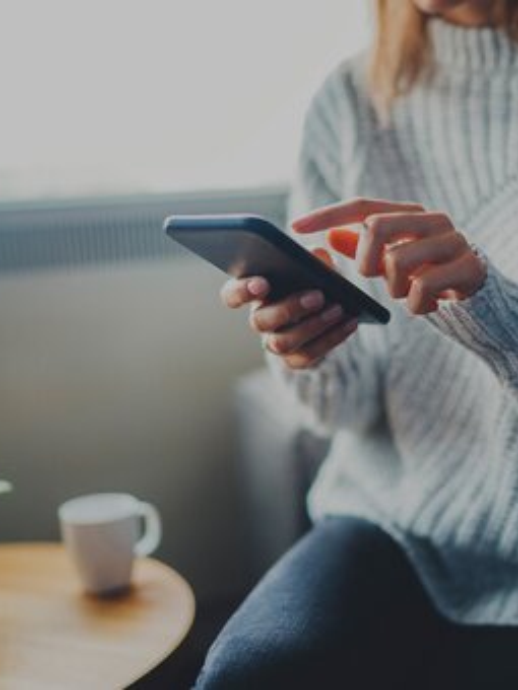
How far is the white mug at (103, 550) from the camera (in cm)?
93.8
